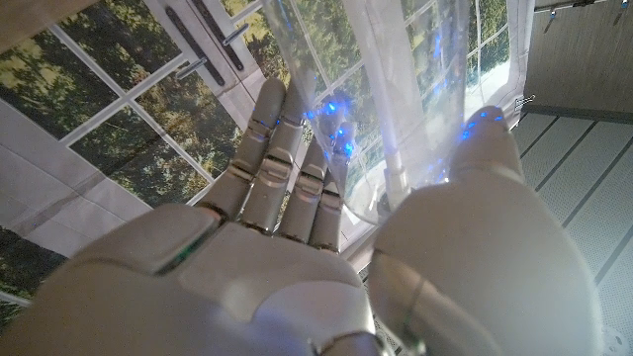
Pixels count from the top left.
The surface at (x=541, y=29) appears at a camera distance of 1.49 m.
From the viewpoint of this photo, the surface at (x=76, y=188) is 0.39 m away.
Looking at the surface at (x=121, y=107) and the surface at (x=531, y=170), the one further back is the surface at (x=531, y=170).
When the surface at (x=565, y=104) and the surface at (x=147, y=97) are compared by distance to the camera, the closer is the surface at (x=147, y=97).
